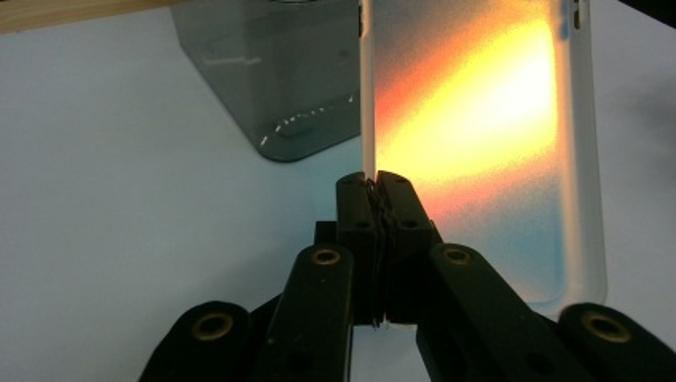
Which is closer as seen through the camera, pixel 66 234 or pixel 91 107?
pixel 66 234

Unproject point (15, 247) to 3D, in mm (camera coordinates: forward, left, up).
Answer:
(165, 155, -27)

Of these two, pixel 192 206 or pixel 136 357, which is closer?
pixel 136 357

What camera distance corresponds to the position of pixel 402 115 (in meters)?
0.11

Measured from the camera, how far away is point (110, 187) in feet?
0.62

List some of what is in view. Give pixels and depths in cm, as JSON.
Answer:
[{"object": "case", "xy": [479, 120], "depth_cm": 10.4}]

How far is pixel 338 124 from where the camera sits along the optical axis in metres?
0.23

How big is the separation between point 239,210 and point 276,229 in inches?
0.94

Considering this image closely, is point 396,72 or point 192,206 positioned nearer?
point 396,72

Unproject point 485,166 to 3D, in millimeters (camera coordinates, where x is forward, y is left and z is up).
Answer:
(103, -44, 8)

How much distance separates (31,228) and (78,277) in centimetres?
4.1

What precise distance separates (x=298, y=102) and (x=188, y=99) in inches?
3.74

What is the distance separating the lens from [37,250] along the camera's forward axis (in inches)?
6.49

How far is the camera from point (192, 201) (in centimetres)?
19.1

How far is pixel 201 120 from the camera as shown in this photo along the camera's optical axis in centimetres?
22.8

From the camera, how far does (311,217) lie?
0.19 meters

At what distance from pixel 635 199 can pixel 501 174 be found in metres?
0.20

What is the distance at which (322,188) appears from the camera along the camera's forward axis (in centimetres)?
20.6
